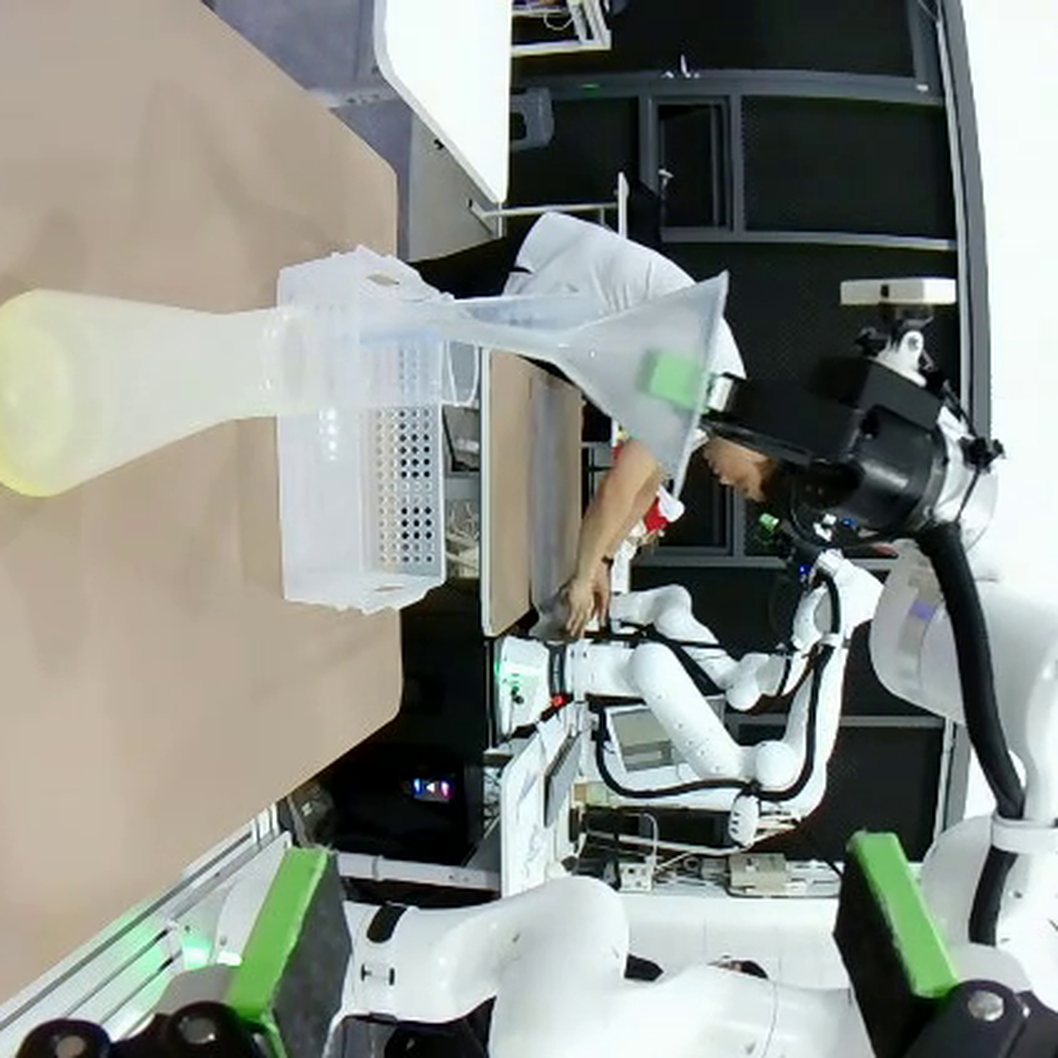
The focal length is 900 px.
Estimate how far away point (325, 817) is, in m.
2.652
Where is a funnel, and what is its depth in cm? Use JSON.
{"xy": [640, 360], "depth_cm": 43.0}
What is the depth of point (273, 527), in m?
0.670
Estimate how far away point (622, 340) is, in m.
0.428
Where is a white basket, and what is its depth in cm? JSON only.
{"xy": [363, 460], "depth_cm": 82.4}
